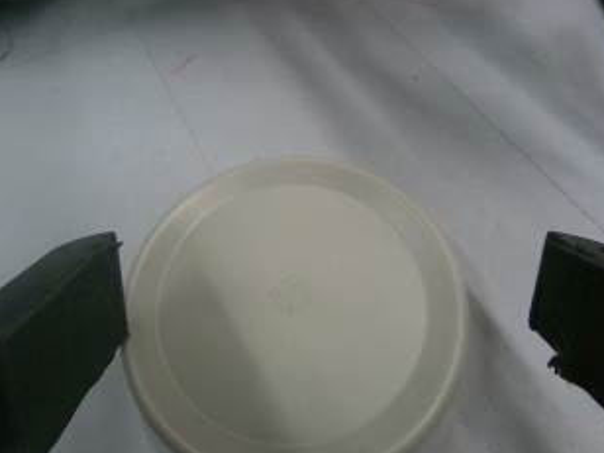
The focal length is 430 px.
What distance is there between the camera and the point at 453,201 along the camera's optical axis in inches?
5.12

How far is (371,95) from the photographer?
0.15m

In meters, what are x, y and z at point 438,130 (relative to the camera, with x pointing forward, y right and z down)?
(0.144, 0.046, -0.032)

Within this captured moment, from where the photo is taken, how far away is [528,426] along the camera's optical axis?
0.10 m

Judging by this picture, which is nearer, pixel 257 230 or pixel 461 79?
pixel 257 230

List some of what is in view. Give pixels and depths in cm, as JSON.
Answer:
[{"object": "cream lid", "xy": [295, 312], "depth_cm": 11.5}]

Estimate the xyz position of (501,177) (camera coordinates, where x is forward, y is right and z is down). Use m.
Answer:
(0.134, 0.062, -0.015)

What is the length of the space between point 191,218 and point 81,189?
0.04m

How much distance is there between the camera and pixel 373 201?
130mm

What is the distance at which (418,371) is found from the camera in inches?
4.18

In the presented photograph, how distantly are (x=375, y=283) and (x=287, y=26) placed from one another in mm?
117

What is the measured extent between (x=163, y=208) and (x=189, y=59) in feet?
0.23

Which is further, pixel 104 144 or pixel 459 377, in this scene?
pixel 104 144

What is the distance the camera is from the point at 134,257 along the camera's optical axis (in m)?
0.12

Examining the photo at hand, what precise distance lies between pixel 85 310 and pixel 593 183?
14.2cm

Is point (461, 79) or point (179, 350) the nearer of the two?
point (179, 350)

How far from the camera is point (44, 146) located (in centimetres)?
15.0

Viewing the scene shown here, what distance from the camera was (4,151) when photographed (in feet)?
0.49
